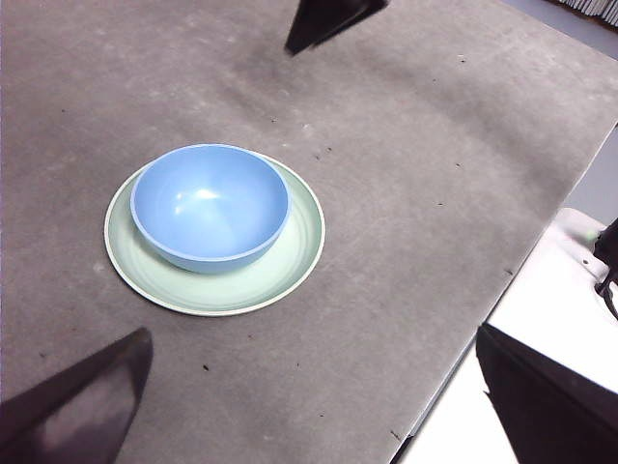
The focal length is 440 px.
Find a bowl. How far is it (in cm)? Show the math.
Position in the image: (209, 207)
Opposite edges: (161, 156), (261, 256)
Apparent size = √((261 - 161)² + (256 - 156)²) = 141 px
Real size ≈ 13.2 cm
Depth = focal length · real size / apparent size = 440 · 13.2 / 141 = 41.2 cm
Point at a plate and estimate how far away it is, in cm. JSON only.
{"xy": [295, 246], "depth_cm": 43.1}
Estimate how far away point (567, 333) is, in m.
0.431
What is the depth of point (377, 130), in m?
0.576
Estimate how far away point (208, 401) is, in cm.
33.8
